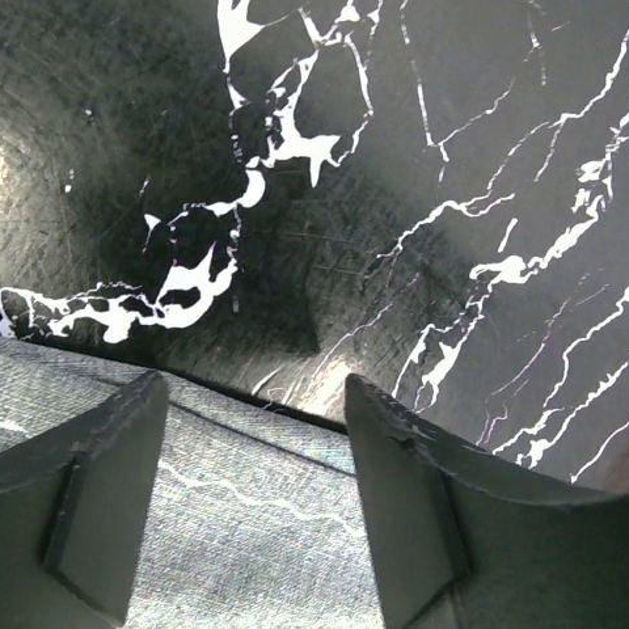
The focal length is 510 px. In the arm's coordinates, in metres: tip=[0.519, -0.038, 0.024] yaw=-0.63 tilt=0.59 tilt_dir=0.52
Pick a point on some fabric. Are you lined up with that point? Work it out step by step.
Fabric: pixel (254, 543)
Going straight down, the gripper lands at: (246, 371)
Error right in the image ≈ 0.002 m
Error up in the image ≈ -0.064 m
Image right, in the arm's axes = (cos(yaw), sin(yaw)) = (cos(-0.63), sin(-0.63)) = (0.808, -0.589)
Image up, in the arm's axes = (-sin(yaw), cos(yaw)) = (0.589, 0.808)
Move = error right · image right + error up · image up = 0.002 · (0.808, -0.589) + (-0.064) · (0.589, 0.808) = (-0.036, -0.053) m
Target = tip + move = (0.519, -0.038) + (-0.036, -0.053) = (0.483, -0.091) m
Distance to move = √((-0.036)² + (-0.053)²) = 0.064 m
Lined up (within 0.02 m)? 0.064 ≥ 0.02, so no
